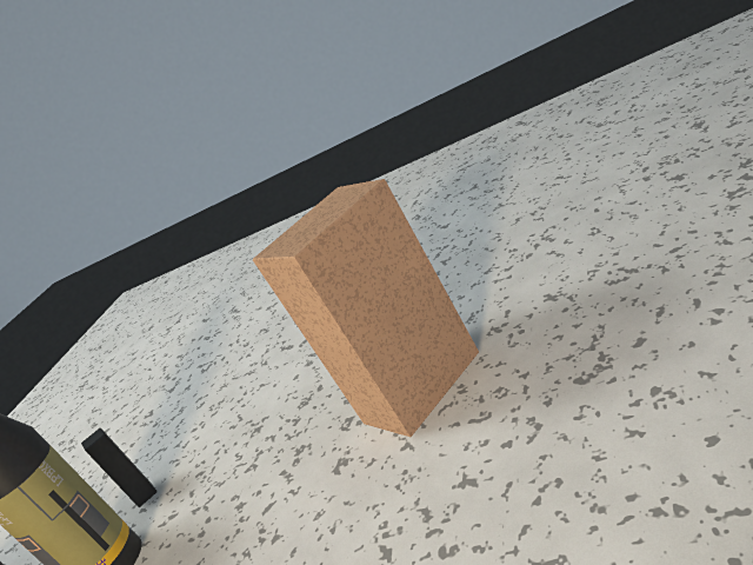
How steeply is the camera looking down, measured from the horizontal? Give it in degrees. about 23 degrees
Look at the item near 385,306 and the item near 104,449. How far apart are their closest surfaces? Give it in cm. about 19.2 cm
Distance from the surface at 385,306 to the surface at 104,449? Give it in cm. about 25.8 cm
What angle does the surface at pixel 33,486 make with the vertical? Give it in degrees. about 0 degrees
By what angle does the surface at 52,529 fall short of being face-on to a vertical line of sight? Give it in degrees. about 90 degrees
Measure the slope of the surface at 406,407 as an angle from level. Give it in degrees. about 90 degrees
